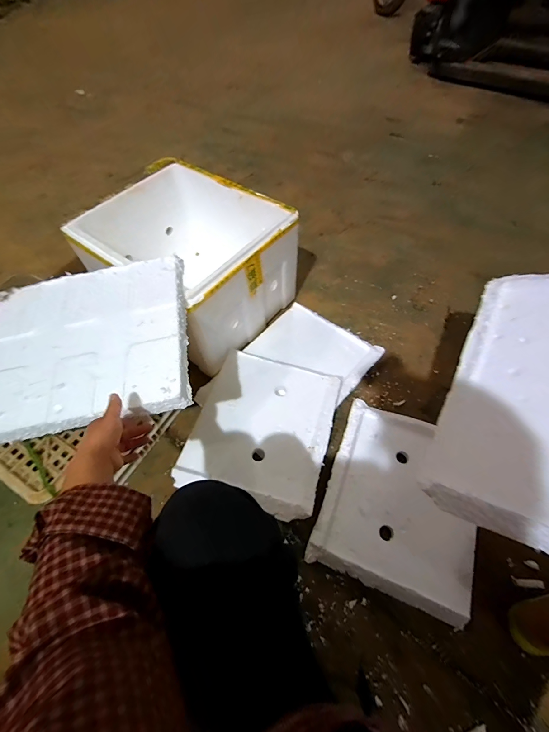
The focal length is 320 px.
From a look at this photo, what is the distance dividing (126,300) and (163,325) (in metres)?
0.110

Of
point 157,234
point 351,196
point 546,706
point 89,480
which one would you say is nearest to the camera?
point 89,480

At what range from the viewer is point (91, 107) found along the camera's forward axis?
74.64 inches

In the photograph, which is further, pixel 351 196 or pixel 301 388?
pixel 351 196

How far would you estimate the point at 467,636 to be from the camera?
0.598 meters

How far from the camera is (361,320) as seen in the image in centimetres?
101.4

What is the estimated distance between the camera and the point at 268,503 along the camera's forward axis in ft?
2.232

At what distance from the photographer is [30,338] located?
2.030ft

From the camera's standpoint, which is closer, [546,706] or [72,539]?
[72,539]

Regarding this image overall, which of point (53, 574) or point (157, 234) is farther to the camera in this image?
point (157, 234)

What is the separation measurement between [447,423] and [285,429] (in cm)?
34.7

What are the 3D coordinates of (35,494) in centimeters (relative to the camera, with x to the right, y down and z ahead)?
(-43.7, 23.5, 58.8)

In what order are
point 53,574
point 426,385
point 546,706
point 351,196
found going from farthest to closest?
1. point 351,196
2. point 426,385
3. point 546,706
4. point 53,574

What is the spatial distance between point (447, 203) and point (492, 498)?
1406 millimetres

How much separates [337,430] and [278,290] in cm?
43.7

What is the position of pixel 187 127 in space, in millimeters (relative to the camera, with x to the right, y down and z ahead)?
(-512, -1400, 1886)

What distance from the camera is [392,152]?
5.448ft

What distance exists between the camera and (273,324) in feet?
3.204

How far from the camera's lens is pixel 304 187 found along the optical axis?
1543mm

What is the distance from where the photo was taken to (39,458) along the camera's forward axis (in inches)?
24.66

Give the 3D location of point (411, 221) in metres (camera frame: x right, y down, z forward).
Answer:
(0.565, -0.599, 1.326)

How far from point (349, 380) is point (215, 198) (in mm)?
764

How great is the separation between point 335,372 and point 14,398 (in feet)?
2.292
